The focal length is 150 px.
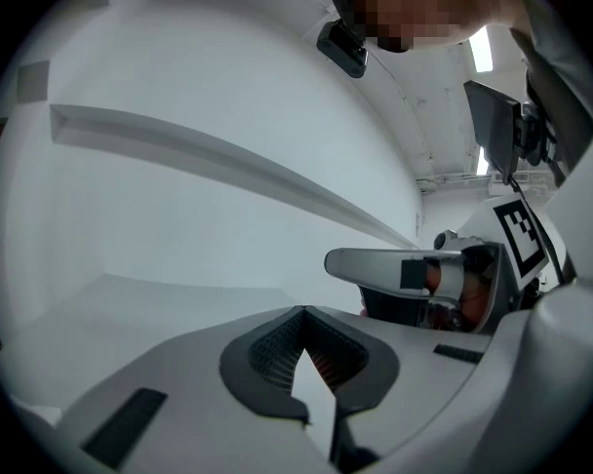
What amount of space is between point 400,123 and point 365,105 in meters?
0.771

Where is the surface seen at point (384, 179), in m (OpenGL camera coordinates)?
(1.090, 0.710, -1.584)

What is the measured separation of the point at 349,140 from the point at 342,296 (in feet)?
4.989

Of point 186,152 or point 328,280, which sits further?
point 328,280

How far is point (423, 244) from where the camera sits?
304.0cm

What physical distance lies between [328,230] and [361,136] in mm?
1080

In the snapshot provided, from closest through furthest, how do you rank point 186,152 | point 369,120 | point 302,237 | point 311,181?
point 186,152 < point 311,181 < point 302,237 < point 369,120

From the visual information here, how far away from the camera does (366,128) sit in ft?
4.418

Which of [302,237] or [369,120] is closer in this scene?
[302,237]

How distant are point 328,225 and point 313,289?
551mm

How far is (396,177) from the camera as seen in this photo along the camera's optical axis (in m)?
1.854

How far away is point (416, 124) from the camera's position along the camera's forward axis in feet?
4.853

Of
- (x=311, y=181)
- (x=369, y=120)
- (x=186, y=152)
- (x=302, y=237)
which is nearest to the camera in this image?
(x=186, y=152)

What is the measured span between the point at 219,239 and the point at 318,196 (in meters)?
0.790

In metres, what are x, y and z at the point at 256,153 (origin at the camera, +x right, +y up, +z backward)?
(-0.209, 0.435, -0.696)

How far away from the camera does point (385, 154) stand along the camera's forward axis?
5.370 feet

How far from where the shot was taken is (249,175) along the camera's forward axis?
0.841 meters

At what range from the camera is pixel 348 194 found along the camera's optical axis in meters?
1.147

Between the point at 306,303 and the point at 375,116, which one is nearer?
the point at 306,303

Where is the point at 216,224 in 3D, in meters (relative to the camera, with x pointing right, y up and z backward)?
(-0.439, 0.066, -0.750)

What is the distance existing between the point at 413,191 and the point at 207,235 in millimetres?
3485

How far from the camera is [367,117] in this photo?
137.8cm

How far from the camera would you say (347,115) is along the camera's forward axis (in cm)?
114.3
